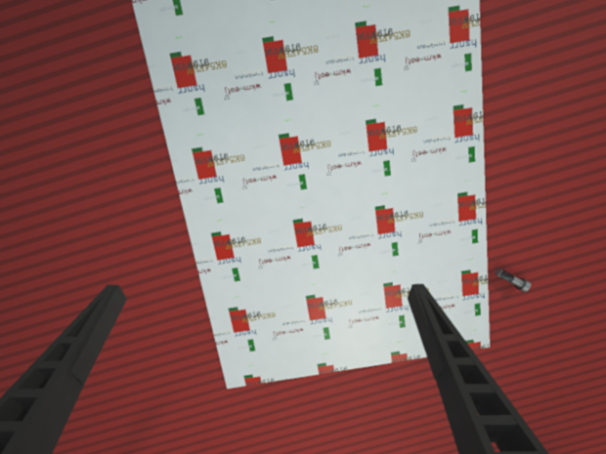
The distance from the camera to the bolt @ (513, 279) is twenty-three centimetres.
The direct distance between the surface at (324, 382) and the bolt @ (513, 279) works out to sixteen centimetres.
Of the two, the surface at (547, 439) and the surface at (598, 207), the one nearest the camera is the surface at (598, 207).
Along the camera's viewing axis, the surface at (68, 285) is twenty-three centimetres out.
